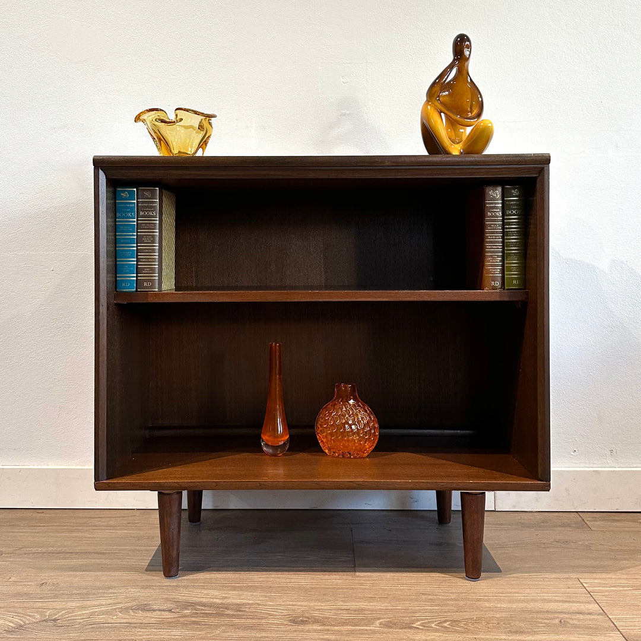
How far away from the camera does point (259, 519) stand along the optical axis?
1.42 metres

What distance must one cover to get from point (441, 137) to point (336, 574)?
2.98 feet

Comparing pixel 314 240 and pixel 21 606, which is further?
pixel 314 240

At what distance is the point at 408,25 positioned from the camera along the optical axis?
4.71 ft

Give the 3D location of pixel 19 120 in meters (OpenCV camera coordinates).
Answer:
(-0.78, -0.52, 1.47)

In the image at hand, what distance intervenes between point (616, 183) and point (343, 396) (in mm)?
892

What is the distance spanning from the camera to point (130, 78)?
1.45 meters

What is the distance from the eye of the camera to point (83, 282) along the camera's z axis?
58.2 inches

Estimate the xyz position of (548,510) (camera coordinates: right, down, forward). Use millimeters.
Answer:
(591, 492, 1471)

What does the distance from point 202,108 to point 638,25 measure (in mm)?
1120

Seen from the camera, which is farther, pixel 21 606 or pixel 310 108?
pixel 310 108

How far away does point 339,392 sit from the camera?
125cm

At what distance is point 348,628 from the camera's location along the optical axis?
94 centimetres

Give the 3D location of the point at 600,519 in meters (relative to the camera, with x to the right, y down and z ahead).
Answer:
(0.70, 0.50, 1.41)

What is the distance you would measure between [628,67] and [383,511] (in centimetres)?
129

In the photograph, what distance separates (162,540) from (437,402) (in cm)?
70

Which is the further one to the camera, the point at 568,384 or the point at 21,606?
the point at 568,384

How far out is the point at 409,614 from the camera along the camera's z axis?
99cm

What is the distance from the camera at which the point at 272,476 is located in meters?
1.09

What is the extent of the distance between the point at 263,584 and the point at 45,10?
1.47 m

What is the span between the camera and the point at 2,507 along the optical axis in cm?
149
